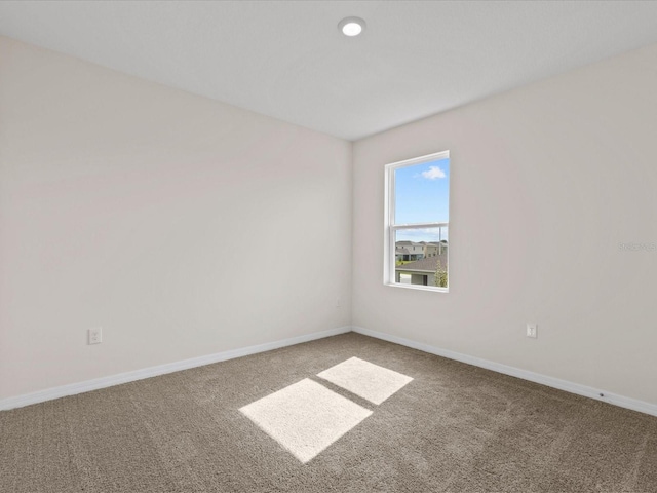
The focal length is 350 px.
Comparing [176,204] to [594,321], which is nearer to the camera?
[594,321]

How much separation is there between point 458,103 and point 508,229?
1.29 metres

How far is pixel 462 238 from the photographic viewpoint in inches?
136

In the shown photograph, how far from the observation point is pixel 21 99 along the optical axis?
242 centimetres

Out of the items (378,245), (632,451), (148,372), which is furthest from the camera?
(378,245)

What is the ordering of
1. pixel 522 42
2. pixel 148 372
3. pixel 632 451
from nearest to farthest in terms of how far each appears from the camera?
1. pixel 632 451
2. pixel 522 42
3. pixel 148 372

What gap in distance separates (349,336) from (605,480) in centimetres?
285

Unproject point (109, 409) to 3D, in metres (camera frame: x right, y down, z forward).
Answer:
(-1.50, 1.11, 2.38)

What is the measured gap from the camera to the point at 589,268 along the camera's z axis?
2.65 meters

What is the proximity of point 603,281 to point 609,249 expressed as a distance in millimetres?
247

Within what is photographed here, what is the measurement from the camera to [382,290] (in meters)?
4.23

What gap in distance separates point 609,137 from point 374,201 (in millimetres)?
2338

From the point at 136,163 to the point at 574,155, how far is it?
11.6 ft

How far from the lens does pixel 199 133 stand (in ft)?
10.7

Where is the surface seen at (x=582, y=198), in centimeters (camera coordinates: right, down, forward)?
(196, -37, 268)

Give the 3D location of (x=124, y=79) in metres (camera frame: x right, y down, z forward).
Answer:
(-1.66, -1.36, 2.84)

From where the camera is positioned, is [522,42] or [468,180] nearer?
[522,42]

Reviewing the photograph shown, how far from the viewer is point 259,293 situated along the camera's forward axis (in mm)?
3701

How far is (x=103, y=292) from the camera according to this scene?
274cm

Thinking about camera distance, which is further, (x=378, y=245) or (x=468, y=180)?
(x=378, y=245)

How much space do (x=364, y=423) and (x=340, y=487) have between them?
61 cm

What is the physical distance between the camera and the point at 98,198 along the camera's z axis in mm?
2709

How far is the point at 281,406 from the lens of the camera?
2459mm
